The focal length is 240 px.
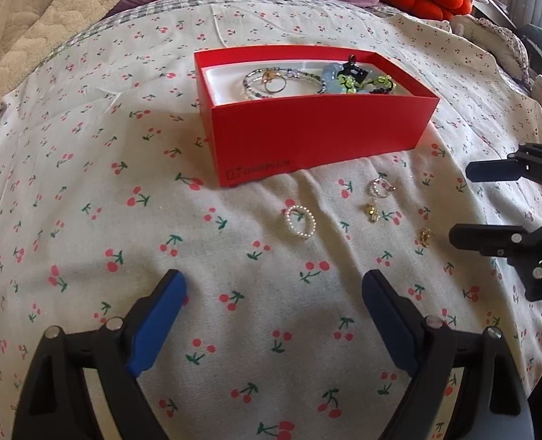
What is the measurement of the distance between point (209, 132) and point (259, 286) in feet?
0.30

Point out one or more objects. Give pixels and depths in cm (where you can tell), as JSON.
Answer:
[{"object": "red box", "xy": [322, 132], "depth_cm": 13.8}, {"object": "pearl ring", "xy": [301, 221]}, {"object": "gold charm", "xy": [373, 212], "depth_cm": 15.3}, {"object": "small gold earring", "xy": [425, 235], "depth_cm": 14.9}]

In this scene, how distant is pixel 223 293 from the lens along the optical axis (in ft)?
0.38

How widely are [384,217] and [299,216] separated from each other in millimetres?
60

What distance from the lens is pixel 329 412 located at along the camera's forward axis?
0.288 feet

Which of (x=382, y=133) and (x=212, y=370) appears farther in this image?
(x=382, y=133)

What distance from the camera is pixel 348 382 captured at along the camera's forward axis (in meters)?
0.10

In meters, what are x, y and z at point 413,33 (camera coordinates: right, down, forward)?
(0.312, -0.400, 0.343)

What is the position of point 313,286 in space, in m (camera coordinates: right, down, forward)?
(0.022, 0.035, 0.123)

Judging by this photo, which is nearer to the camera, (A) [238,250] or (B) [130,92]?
(A) [238,250]

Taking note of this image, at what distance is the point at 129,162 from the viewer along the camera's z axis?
143 millimetres

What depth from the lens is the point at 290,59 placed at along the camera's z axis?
0.566 feet

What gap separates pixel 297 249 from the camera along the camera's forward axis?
0.442 ft

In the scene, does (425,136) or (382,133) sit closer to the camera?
(382,133)

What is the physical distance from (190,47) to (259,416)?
372 mm

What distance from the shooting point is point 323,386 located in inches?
3.74

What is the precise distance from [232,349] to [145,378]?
0.05 metres

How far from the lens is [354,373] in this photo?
9.8 cm
